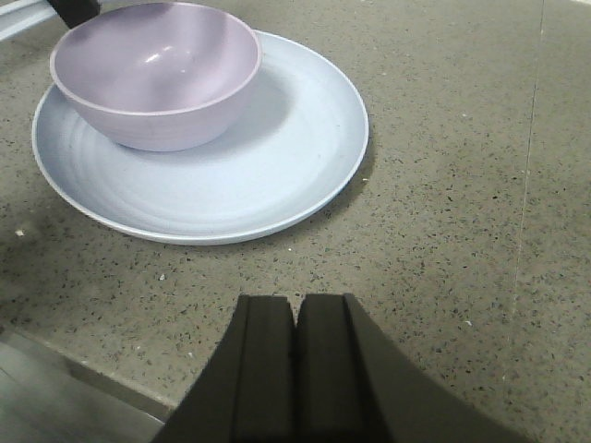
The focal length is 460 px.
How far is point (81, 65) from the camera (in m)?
0.315
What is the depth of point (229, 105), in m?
0.285
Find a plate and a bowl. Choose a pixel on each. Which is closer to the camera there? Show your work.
Plate: pixel (243, 186), depth ≈ 30.4 cm
Bowl: pixel (159, 76), depth ≈ 36.2 cm
Depths: 30.4 < 36.2
Closer to the camera: plate
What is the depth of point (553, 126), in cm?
38.3
